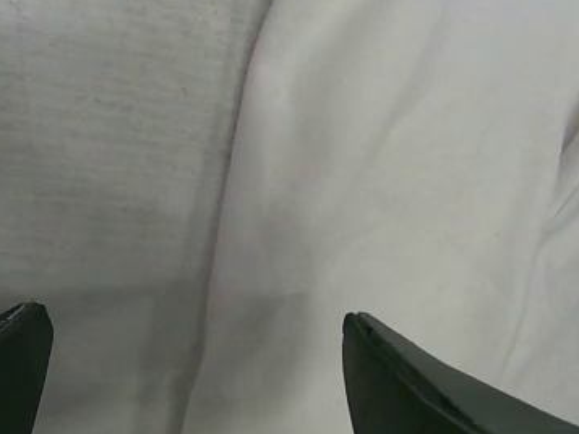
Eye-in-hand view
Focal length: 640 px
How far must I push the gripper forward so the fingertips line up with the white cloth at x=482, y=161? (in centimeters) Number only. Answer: 7
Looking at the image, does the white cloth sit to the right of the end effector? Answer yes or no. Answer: Yes
